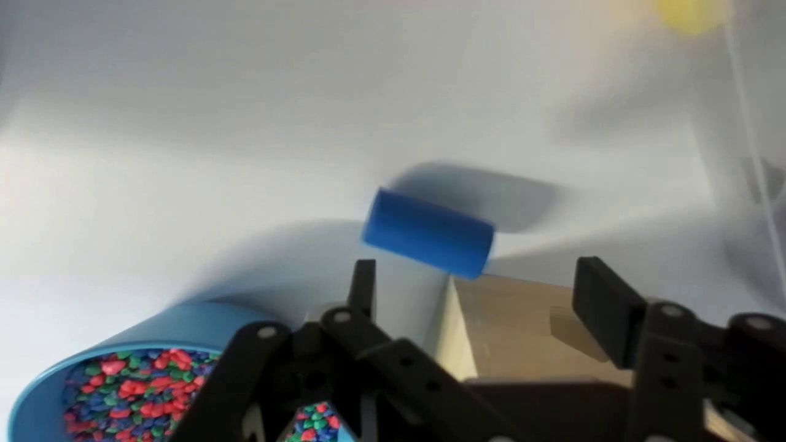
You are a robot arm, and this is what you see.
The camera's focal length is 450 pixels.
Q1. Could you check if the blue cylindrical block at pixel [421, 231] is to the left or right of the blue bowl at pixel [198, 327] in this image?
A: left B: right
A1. B

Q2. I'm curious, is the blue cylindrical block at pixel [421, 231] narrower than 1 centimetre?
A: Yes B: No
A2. B

